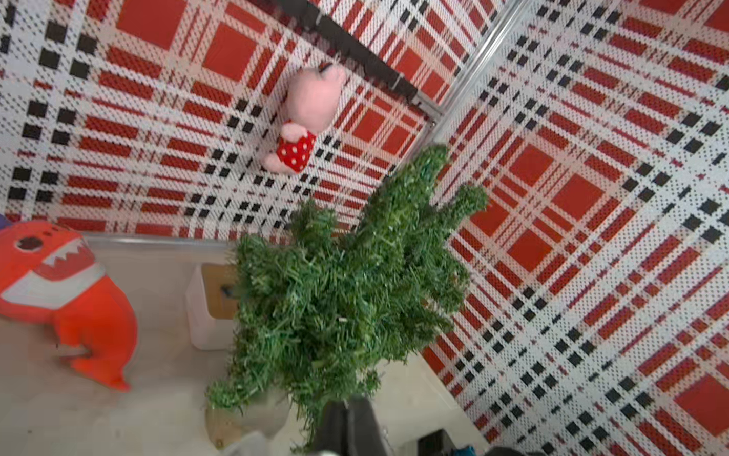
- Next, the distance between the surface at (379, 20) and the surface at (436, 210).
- approximately 13.9 in
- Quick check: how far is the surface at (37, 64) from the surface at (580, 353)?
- approximately 39.1 in
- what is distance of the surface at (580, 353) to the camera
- approximately 28.8 in
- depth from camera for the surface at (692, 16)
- approximately 26.0 in
